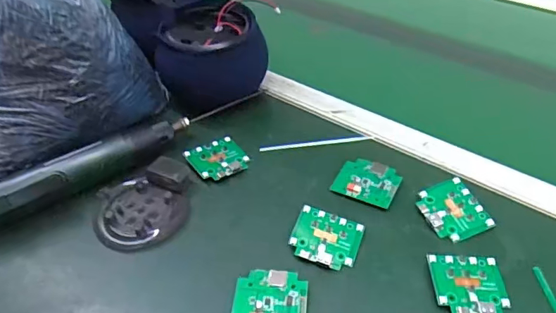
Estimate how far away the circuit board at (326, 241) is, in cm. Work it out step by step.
Opposite edges: (293, 227), (358, 250)
Actual size ≈ 6.3 cm
Apparent size = sqrt((358 - 293)^2 + (250 - 227)^2) = 69 px
Focal length ≈ 490 px
Distance from the camera = focal length * actual size / apparent size = 490 * 6.3 / 69 = 44.7 cm
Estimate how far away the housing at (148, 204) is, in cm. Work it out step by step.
Opposite edges: (94, 230), (189, 173)
Actual size ≈ 11.0 cm
Apparent size = sqrt((189 - 94)^2 + (230 - 173)^2) = 111 px
Distance from the camera = focal length * actual size / apparent size = 490 * 11.0 / 111 = 48.6 cm
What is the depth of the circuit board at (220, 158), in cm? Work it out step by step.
Opposite edges: (193, 168), (244, 150)
Actual size ≈ 5.8 cm
Apparent size = sqrt((244 - 193)^2 + (168 - 150)^2) = 54 px
Distance from the camera = focal length * actual size / apparent size = 490 * 5.8 / 54 = 52.6 cm
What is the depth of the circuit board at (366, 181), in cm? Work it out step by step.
Opposite edges: (339, 171), (397, 191)
Actual size ≈ 6.2 cm
Apparent size = sqrt((397 - 339)^2 + (191 - 171)^2) = 61 px
Distance from the camera = focal length * actual size / apparent size = 490 * 6.2 / 61 = 49.8 cm
